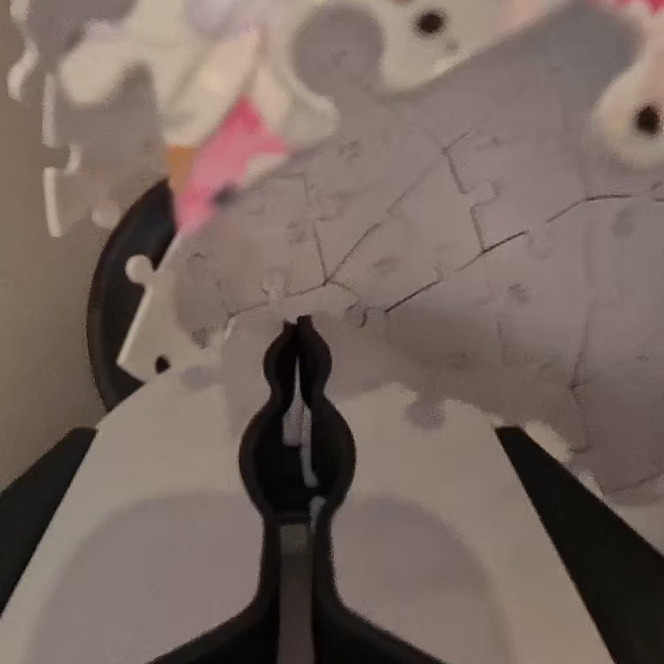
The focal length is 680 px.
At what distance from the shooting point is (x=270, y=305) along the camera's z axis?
0.125m

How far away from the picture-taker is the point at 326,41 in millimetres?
61

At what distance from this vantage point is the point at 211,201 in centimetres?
7.0

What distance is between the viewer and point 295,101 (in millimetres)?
64

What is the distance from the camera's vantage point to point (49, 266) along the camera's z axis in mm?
147

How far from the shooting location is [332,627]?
0.224ft

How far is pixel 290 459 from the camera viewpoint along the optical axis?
14.9cm

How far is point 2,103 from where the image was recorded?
15.1 cm
